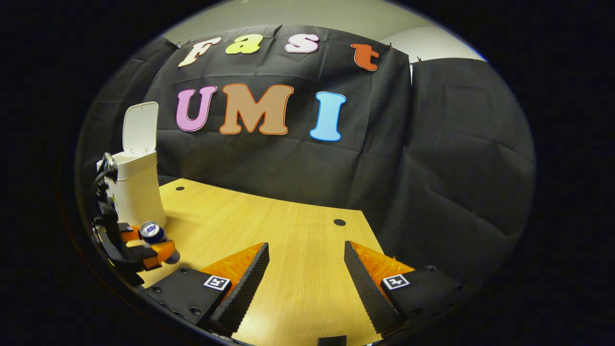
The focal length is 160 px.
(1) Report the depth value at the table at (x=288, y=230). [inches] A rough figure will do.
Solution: About 21in
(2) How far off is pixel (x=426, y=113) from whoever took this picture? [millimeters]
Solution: About 560mm
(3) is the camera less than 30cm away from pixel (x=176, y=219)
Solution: No
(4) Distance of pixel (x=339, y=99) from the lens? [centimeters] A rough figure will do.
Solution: About 67cm
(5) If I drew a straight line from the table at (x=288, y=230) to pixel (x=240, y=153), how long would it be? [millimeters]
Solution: About 511mm
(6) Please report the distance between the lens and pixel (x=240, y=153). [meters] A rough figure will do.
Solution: About 0.76m
